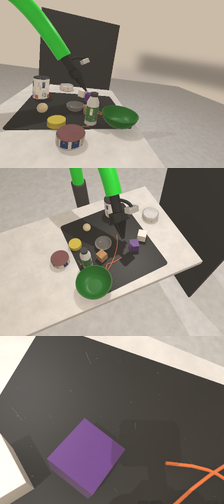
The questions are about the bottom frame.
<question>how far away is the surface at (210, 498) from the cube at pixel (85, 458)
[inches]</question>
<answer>~5 in.</answer>
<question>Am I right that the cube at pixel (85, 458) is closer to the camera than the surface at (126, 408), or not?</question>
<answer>Yes.</answer>
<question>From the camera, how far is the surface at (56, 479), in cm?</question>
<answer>~19 cm.</answer>
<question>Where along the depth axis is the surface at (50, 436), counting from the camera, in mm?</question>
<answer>~207 mm.</answer>
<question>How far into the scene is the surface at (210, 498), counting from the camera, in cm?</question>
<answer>~21 cm.</answer>
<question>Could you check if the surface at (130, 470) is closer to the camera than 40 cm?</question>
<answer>Yes.</answer>
